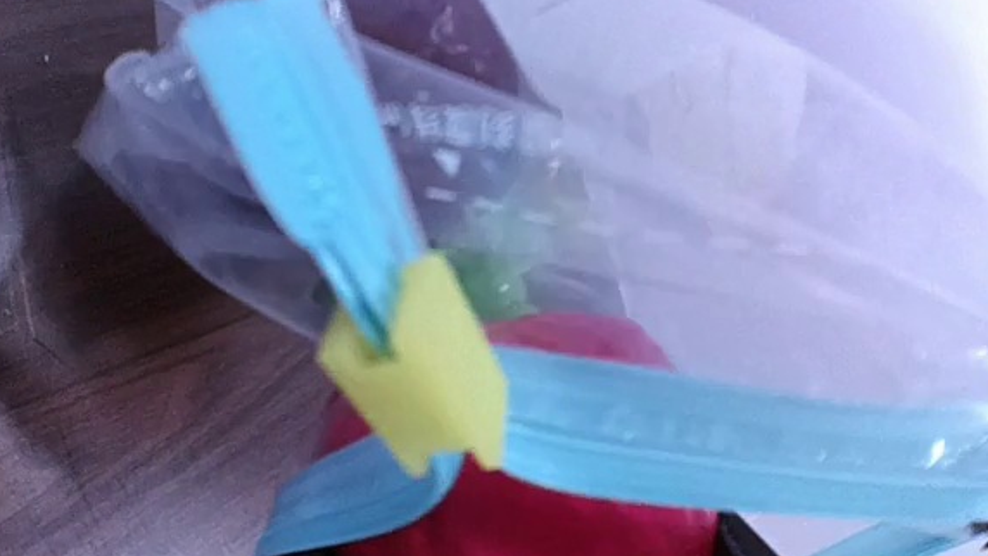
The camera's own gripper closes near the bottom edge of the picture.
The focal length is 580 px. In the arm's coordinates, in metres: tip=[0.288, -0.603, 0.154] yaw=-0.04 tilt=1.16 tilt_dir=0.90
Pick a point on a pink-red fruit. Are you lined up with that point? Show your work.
Pink-red fruit: at (529, 549)
Going straight down, the gripper lands at: (523, 539)
Error right in the picture ≈ -0.025 m
Error up in the picture ≈ 0.002 m
Picture right, in the arm's axes = (cos(yaw), sin(yaw)) = (cos(-0.04), sin(-0.04)) = (0.999, -0.040)
Picture up, in the arm's axes = (-sin(yaw), cos(yaw)) = (0.040, 0.999)
Move = error right · picture right + error up · picture up = -0.025 · (0.999, -0.040) + 0.002 · (0.040, 0.999) = (-0.025, 0.003) m
New position = tip + move = (0.288, -0.603) + (-0.025, 0.003) = (0.263, -0.600) m
Length of the move = √((-0.025)² + 0.003²) = 0.025 m
Lined up (within 0.02 m)? 0.025 ≥ 0.02, so no
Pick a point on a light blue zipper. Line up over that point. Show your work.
Light blue zipper: at (728, 437)
Going straight down, the gripper lands at: (523, 539)
Error right in the picture ≈ -0.015 m (measured in the arm's xy plane; from this camera angle, the point appears right of the landing spot)
Error up in the picture ≈ 0.015 m
Picture right, in the arm's axes = (cos(yaw), sin(yaw)) = (cos(-0.04), sin(-0.04)) = (0.999, -0.040)
Picture up, in the arm's axes = (-sin(yaw), cos(yaw)) = (0.040, 0.999)
Move = error right · picture right + error up · picture up = -0.015 · (0.999, -0.040) + 0.015 · (0.040, 0.999) = (-0.014, 0.016) m
New position = tip + move = (0.288, -0.603) + (-0.014, 0.016) = (0.274, -0.587) m
Length of the move = √((-0.014)² + 0.016²) = 0.021 m
Lined up already (within 0.02 m)? 0.021 ≥ 0.02, so no
